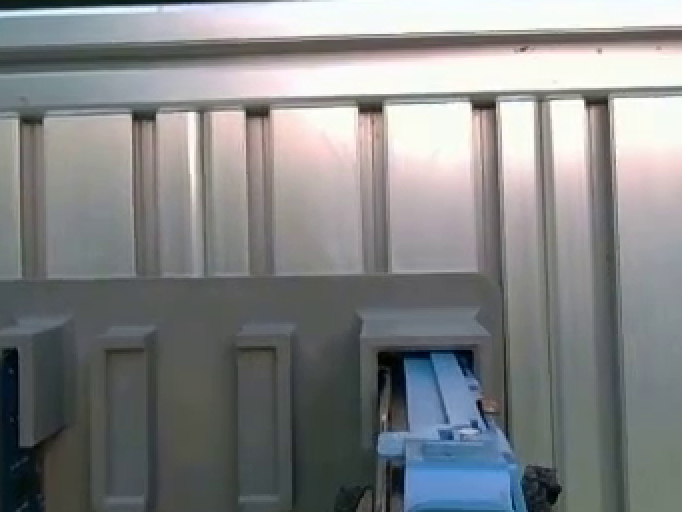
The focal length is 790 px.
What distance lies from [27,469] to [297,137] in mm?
140

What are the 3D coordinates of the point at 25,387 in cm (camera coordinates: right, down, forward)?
(-9.8, 4.0, 25.9)

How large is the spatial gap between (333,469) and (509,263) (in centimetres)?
9.2

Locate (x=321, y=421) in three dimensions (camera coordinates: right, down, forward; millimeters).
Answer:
(-6, 55, 272)

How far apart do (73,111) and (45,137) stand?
1.3 centimetres

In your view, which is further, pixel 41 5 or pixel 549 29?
pixel 41 5

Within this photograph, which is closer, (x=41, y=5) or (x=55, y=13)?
(x=55, y=13)

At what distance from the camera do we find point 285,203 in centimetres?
27.8

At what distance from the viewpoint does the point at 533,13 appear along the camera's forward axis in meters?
0.268

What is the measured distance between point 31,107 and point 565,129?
18.7cm

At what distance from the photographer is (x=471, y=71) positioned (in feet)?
0.890

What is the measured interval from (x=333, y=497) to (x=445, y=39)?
0.161 metres

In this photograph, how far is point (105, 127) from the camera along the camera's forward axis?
10.97 inches

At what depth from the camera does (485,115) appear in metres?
0.275

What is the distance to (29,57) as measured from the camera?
279 mm

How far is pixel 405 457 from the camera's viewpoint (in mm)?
145

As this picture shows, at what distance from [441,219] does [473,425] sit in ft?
0.374

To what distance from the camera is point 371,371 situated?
0.233 meters

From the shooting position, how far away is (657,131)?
27.0 centimetres

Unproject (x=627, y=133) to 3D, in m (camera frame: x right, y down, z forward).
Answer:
(0.101, -0.043, 0.270)
